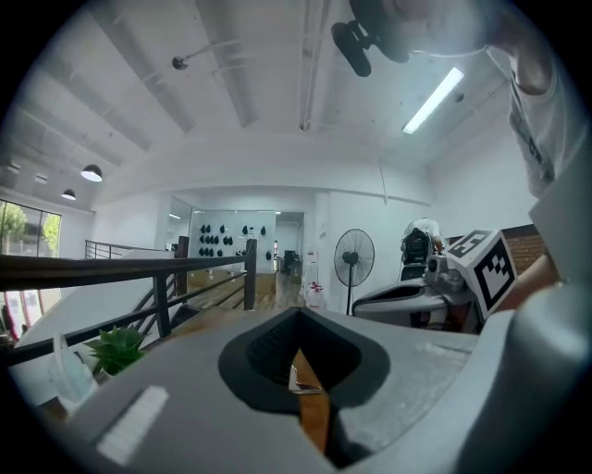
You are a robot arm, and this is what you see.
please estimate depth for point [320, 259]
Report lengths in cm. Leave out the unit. 289.5
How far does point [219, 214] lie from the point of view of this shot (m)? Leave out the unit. 3.962
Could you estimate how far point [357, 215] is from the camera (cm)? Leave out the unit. 217.7
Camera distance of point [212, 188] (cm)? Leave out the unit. 217.2
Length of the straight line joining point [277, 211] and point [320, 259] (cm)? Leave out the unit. 201.3
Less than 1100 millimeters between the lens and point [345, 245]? no
